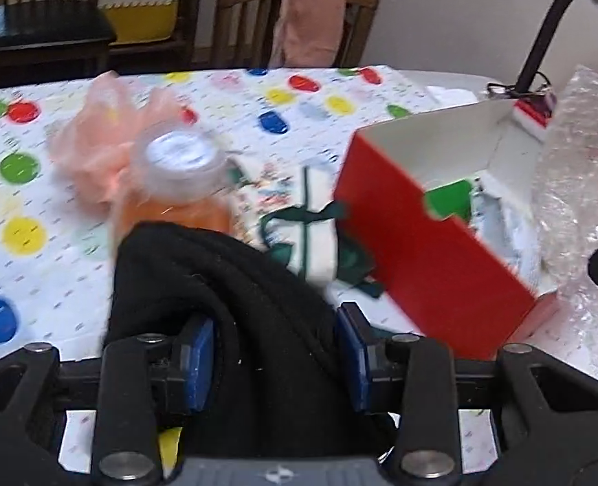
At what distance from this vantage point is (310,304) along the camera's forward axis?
13.6cm

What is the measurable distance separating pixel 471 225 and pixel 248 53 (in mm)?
873

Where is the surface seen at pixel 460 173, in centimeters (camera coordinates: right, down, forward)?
(19.5, -8.1, 59.8)

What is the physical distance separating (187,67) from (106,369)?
2198 millimetres

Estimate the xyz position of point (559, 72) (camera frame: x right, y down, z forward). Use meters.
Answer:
(0.498, -0.310, 0.850)

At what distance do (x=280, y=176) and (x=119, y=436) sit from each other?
40.3 cm

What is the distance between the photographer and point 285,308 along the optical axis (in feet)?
0.440

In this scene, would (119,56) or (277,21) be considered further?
(119,56)

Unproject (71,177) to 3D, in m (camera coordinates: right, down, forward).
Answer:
(-0.203, -0.055, 0.427)

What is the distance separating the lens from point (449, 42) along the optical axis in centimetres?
105.2

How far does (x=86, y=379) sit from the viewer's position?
9.2 cm

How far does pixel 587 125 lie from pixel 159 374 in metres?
0.238

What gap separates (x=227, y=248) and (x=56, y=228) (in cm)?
32.3

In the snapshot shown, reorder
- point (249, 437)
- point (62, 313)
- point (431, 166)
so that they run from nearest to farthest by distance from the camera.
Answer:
point (249, 437) < point (62, 313) < point (431, 166)

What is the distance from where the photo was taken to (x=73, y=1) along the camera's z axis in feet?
4.976

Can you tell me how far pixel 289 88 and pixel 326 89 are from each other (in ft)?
0.184

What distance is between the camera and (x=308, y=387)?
12.9 cm

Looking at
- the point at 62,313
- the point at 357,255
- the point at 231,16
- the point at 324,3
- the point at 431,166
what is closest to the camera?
the point at 62,313

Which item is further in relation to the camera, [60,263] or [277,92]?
[277,92]

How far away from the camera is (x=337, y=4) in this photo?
1.131 m

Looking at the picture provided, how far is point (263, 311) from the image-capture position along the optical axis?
0.133m

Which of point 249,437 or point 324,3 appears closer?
point 249,437

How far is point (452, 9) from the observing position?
101.5 centimetres
